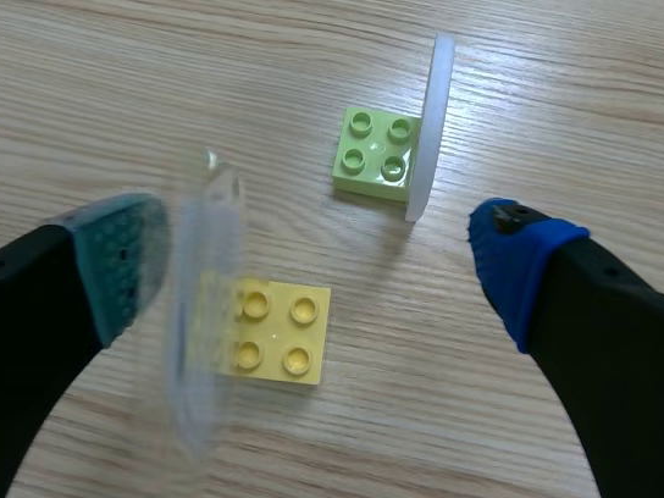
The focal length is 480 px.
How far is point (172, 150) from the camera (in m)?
0.217
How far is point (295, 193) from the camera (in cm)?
21.5
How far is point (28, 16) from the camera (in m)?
0.229
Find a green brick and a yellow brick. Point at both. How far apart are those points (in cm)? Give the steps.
Green brick: pixel (375, 151), depth: about 19.7 cm
Yellow brick: pixel (272, 331), depth: about 18.6 cm
Offset across the image: about 8.2 cm
Depth offset = 19.7 - 18.6 = 1.1 cm
Distance = sqrt(offset across the image^2 + depth offset^2) = sqrt(8.2^2 + 1.1^2) = 8.3 cm
